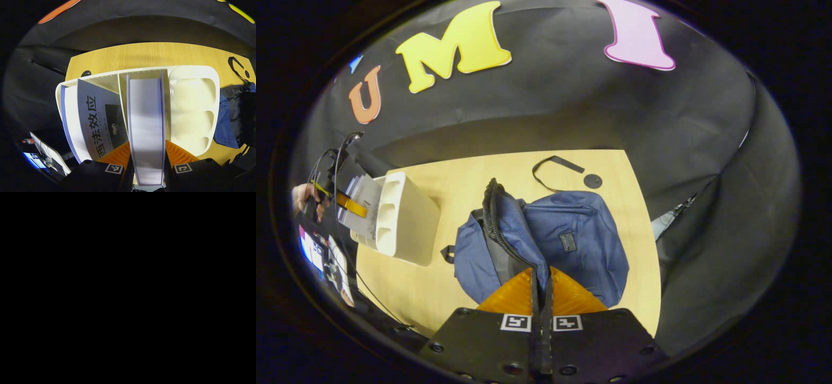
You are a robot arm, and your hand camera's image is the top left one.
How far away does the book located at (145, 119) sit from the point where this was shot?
100mm
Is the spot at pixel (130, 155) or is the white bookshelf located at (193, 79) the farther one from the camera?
the white bookshelf located at (193, 79)
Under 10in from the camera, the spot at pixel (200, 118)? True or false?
true
